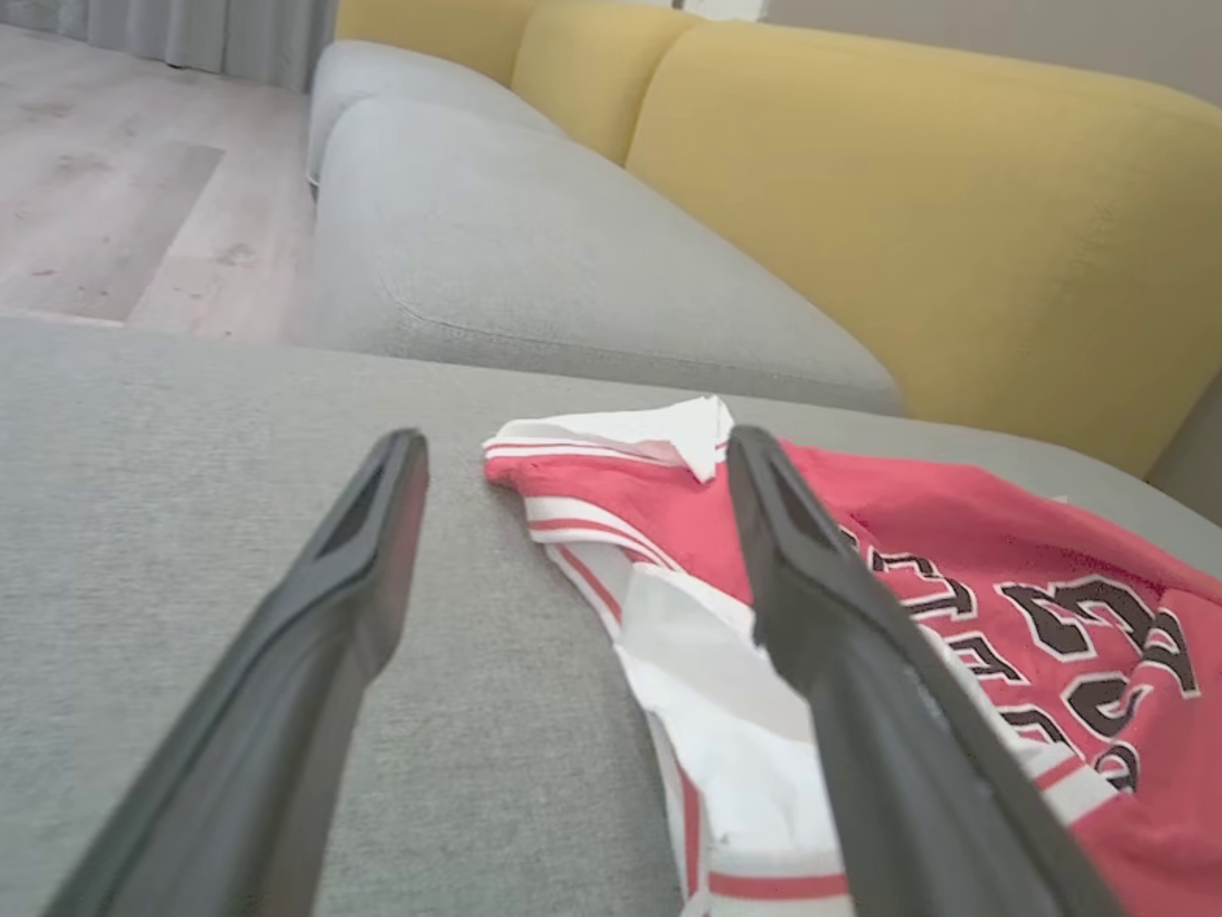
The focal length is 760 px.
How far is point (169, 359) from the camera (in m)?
0.342
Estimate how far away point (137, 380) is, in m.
0.313
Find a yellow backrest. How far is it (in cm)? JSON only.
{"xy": [1022, 213], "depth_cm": 72.1}
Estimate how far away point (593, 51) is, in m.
1.888
